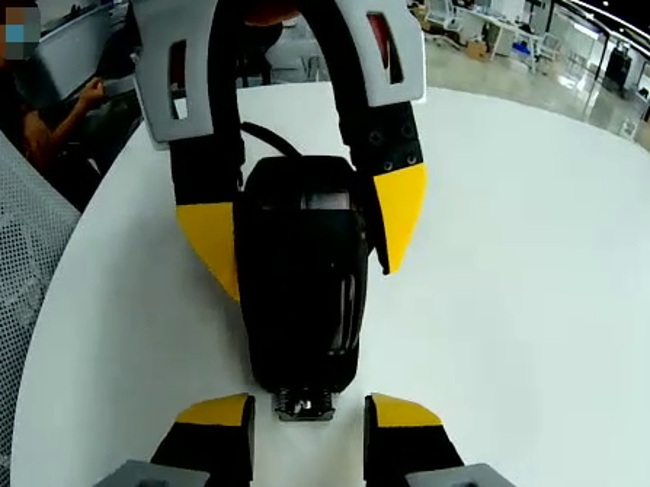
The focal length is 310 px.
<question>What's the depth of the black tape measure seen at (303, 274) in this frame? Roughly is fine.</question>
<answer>4in</answer>
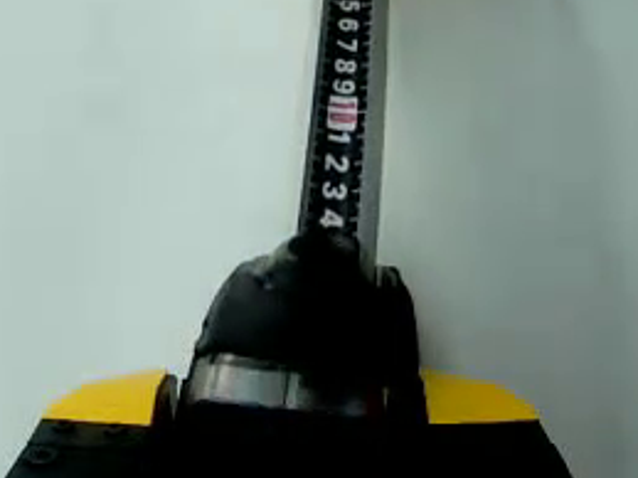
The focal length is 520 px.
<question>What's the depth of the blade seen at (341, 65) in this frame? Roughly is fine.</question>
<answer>7in</answer>
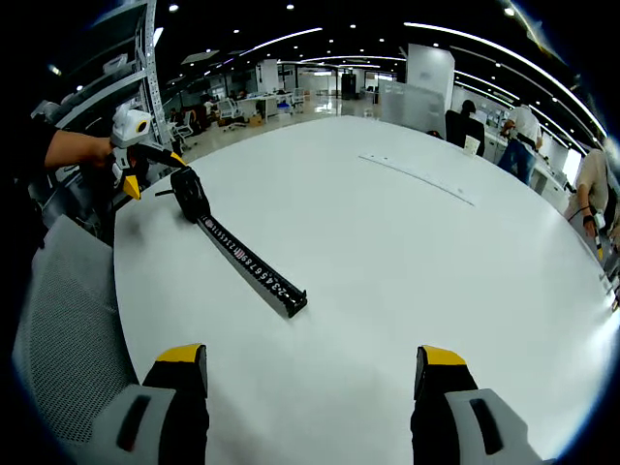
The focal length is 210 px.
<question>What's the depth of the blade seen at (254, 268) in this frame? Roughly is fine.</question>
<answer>9in</answer>
